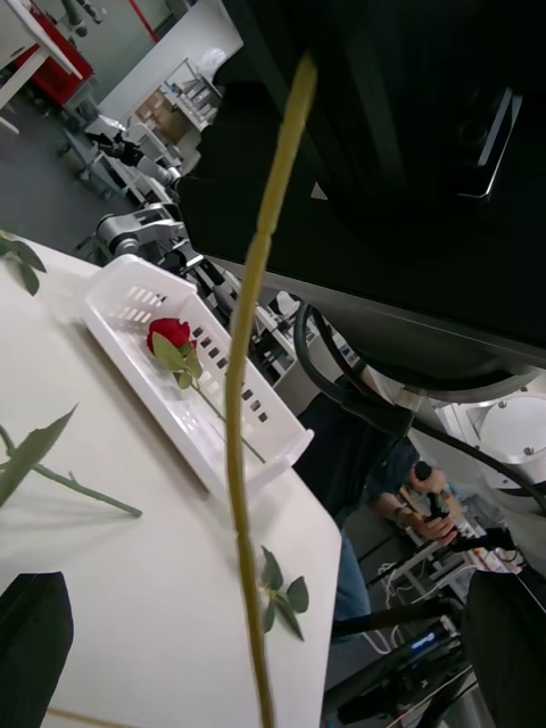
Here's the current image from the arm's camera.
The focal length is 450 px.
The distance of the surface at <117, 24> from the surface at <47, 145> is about 101.3 in.
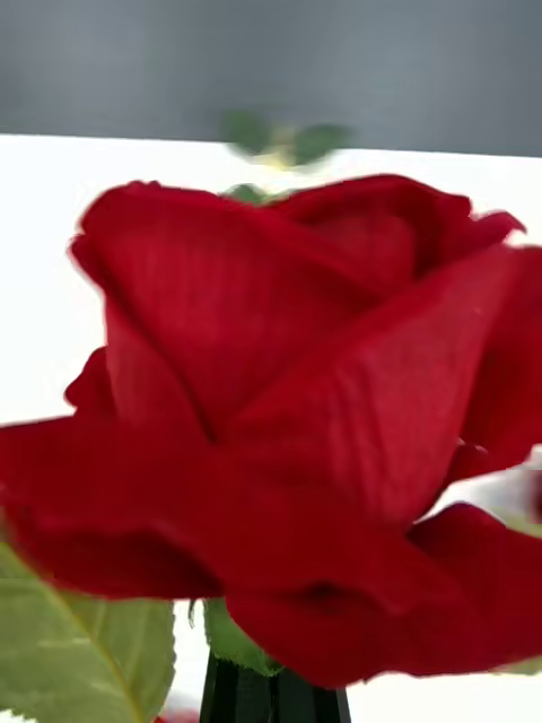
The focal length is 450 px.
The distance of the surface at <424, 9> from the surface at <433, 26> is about 0.5 in.
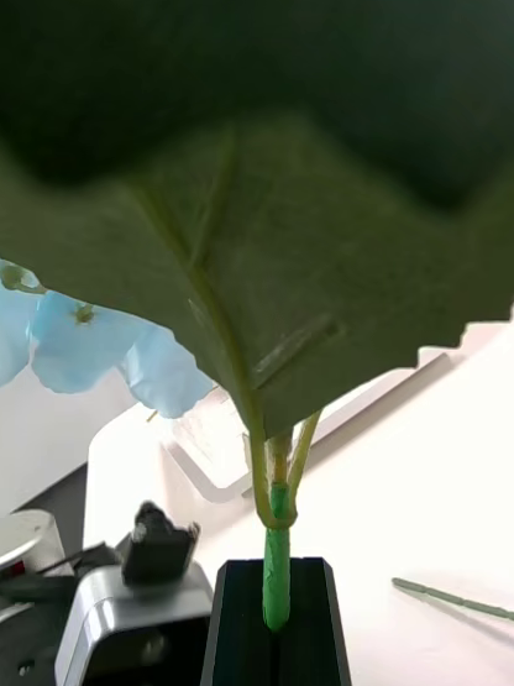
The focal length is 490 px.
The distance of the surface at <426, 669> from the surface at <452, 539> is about 4.0 in.
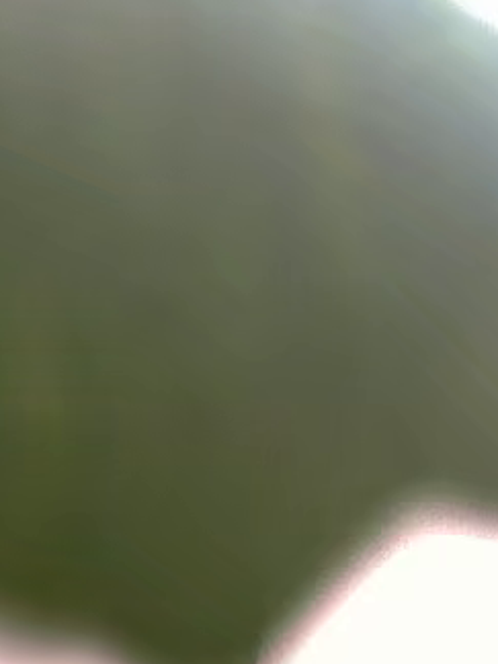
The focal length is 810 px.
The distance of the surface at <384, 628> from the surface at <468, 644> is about 0.5 in.
